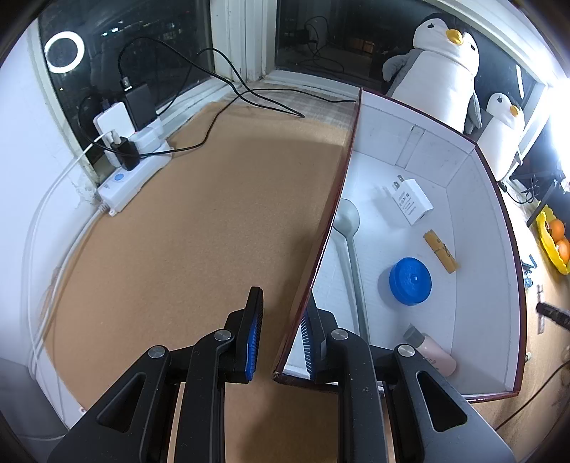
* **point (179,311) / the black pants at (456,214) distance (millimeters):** No black pants in view.
* **grey spoon visible:** Yes.
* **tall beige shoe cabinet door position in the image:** Tall beige shoe cabinet door not visible.
* **wooden clothespin position in the image:** (439,251)
* **3D dist the blue round lid at (409,280) to point (162,274) (millimeters):** 244
* **camera depth of the white charger at (410,201) (millimeters):** 225
